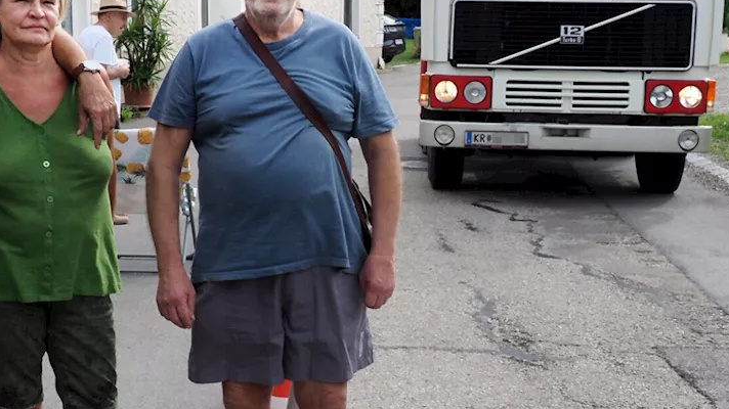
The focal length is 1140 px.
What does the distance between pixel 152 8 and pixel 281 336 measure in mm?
16000

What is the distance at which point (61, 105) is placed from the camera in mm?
3164

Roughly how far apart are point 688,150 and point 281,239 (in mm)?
7261

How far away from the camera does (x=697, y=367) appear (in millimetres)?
5598

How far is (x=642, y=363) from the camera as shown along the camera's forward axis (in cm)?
564

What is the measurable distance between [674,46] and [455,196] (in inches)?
94.7

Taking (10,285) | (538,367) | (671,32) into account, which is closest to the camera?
(10,285)

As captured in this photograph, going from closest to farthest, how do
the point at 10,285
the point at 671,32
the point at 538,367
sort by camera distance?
1. the point at 10,285
2. the point at 538,367
3. the point at 671,32

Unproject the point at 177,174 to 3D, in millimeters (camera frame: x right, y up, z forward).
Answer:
(-556, 90, 3358)

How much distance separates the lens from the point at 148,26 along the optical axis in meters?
18.6

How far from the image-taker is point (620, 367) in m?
5.57

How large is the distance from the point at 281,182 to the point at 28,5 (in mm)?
864

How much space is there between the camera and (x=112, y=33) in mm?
8982

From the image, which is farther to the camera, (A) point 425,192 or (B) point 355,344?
(A) point 425,192

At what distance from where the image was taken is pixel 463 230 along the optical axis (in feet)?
29.8

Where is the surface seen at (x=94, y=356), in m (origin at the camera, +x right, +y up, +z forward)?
(-0.77, -0.43, 3.25)

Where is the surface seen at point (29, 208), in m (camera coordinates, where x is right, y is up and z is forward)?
(-0.93, -0.01, 3.11)

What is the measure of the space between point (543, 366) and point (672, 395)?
645 mm

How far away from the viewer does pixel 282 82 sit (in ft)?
10.6

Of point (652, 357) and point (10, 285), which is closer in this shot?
point (10, 285)

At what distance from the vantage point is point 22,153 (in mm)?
3089

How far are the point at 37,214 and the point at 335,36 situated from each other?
3.31ft

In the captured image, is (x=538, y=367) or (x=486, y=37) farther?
(x=486, y=37)
